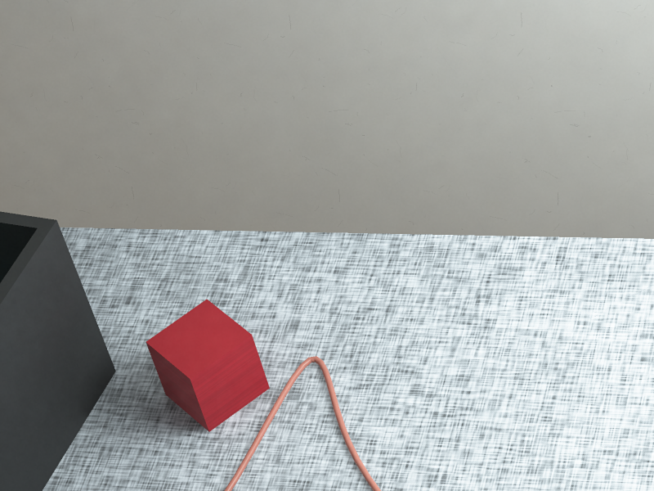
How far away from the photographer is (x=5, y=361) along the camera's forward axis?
1.324 meters

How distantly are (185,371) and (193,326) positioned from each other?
3.4 cm

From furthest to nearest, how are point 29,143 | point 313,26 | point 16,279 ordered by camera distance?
1. point 29,143
2. point 313,26
3. point 16,279

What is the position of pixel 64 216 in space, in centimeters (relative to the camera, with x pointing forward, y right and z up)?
(183.9, -19.3, 2.1)

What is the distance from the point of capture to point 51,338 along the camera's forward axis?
4.473 feet

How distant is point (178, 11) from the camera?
1666 mm

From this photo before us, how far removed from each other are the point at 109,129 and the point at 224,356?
1.432 feet

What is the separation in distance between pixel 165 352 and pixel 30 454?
0.092 metres

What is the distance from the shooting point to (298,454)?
1.354m

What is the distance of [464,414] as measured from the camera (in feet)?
4.428

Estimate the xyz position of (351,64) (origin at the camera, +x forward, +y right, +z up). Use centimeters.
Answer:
(166.1, 1.6, 12.0)

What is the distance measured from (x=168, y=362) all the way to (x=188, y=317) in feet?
0.110

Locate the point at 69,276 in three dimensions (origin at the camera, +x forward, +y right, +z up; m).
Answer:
(1.372, -0.141, -0.017)

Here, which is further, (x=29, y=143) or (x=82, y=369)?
(x=29, y=143)

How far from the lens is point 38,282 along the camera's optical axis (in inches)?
52.90

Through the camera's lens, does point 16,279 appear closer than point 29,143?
Yes

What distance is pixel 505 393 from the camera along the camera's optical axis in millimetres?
1354

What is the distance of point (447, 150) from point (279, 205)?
0.145 meters

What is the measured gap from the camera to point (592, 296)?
1394 mm

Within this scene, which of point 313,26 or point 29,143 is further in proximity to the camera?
point 29,143

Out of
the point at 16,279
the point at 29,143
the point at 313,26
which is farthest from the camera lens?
the point at 29,143

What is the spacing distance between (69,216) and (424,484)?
0.590 meters

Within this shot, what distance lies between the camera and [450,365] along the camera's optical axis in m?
1.378
